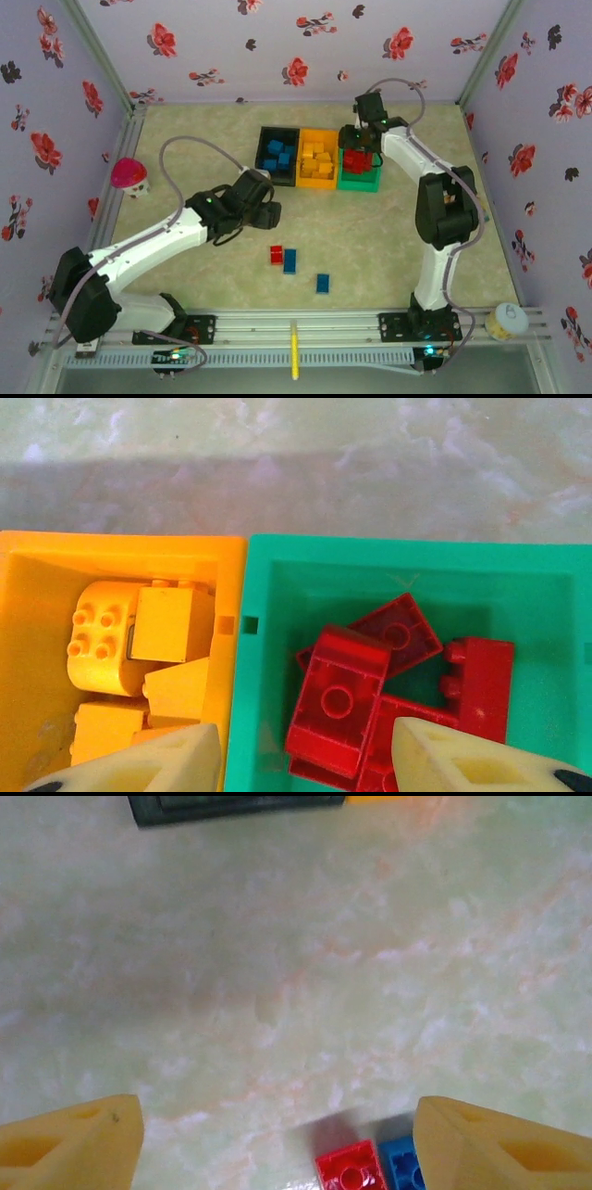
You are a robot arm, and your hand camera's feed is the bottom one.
> Estimate the left/right move needed to align the gripper with the loose red brick at pixel (353,1178). In centimeters, please.
Maybe 4.0 cm to the right.
> Identify whether the end effector should move up or down in the wrist image to point at the loose red brick at pixel (353,1178).
Should be down.
> How far ahead of the fingertips is the loose red brick at pixel (353,1178), measured along the gripper's pointing direction, in centimeters?
5.6 cm or so.
